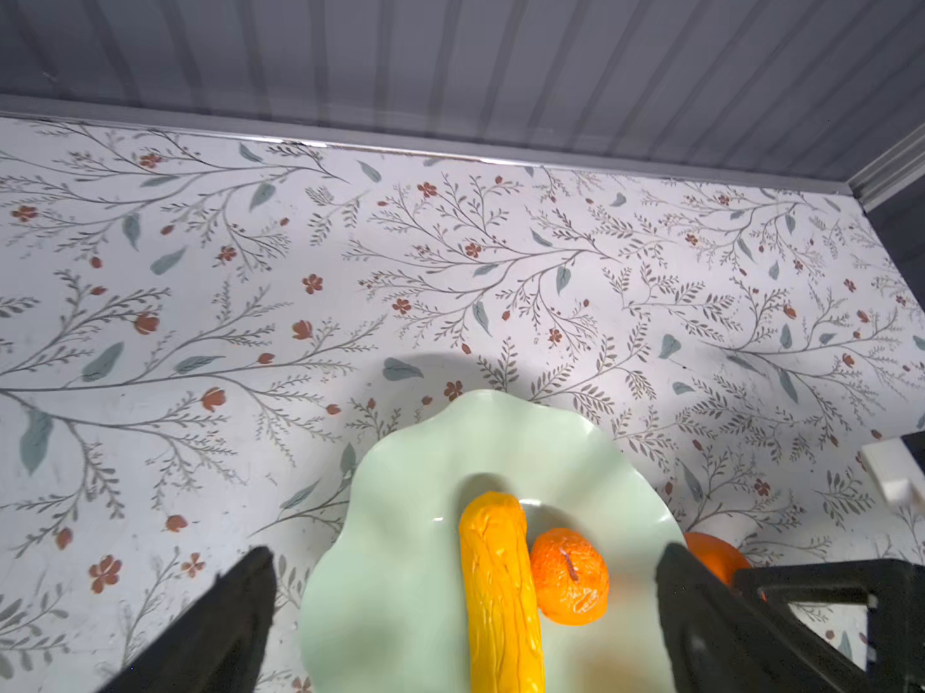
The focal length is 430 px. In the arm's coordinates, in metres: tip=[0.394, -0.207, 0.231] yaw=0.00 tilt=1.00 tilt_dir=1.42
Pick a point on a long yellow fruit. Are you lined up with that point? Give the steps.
Long yellow fruit: pixel (500, 593)
Spot straight below the gripper: (390, 580)
Offset right in the image ≈ 0.062 m
Offset up in the image ≈ -0.006 m
Image right, in the arm's axes = (cos(yaw), sin(yaw)) = (cos(0.00), sin(0.00)) = (1.000, 0.000)
Image up, in the arm's axes = (-sin(yaw), cos(yaw)) = (0.000, 1.000)
Move = offset right × image right + offset up × image up = 0.062 × (1.000, 0.000) + (-0.006) × (0.000, 1.000) = (0.062, -0.006) m
Goal = tip + move = (0.394, -0.207) + (0.062, -0.006) = (0.456, -0.213) m
Length of the move = √(0.062² + (-0.006)²) = 0.062 m
Lined up (within 0.02 m)? 0.062 ≥ 0.02, so no
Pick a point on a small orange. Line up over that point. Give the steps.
Small orange: pixel (568, 564)
Spot straight below the gripper: (390, 580)
Offset right in the image ≈ 0.104 m
Offset up in the image ≈ 0.007 m
Image right, in the arm's axes = (cos(yaw), sin(yaw)) = (cos(0.00), sin(0.00)) = (1.000, 0.000)
Image up, in the arm's axes = (-sin(yaw), cos(yaw)) = (0.000, 1.000)
Move = offset right × image right + offset up × image up = 0.104 × (1.000, 0.000) + 0.007 × (0.000, 1.000) = (0.104, 0.007) m
Goal = tip + move = (0.394, -0.207) + (0.104, 0.007) = (0.498, -0.200) m
Length of the move = √(0.104² + 0.007²) = 0.104 m
Lined up already (within 0.02 m)? 0.104 ≥ 0.02, so no
